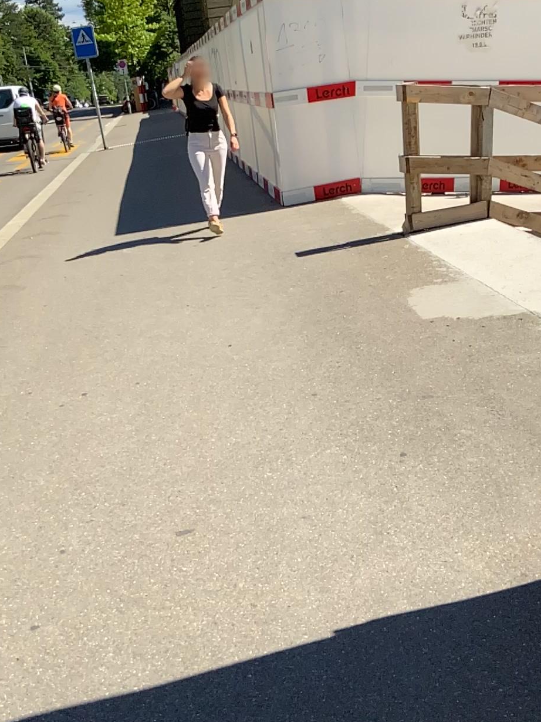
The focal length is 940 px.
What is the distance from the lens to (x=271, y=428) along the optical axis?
144 inches

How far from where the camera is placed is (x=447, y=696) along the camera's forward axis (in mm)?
2064

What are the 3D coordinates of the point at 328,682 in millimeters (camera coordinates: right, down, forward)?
(132, 736, 2165)

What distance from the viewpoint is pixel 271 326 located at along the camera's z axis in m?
4.94

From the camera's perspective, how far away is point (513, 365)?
12.9 feet

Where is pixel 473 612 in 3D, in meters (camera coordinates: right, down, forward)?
(0.50, 0.63, 2.34)

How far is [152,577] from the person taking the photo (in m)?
2.73

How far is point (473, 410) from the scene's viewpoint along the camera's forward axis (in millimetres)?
3548

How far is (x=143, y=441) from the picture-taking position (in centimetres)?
370

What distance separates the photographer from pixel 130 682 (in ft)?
7.46

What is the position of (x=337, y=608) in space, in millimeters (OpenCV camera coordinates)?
(173, 641, 2448)

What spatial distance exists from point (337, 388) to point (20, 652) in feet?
6.21

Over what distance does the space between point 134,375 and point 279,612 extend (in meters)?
2.19

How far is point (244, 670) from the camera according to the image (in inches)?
88.8
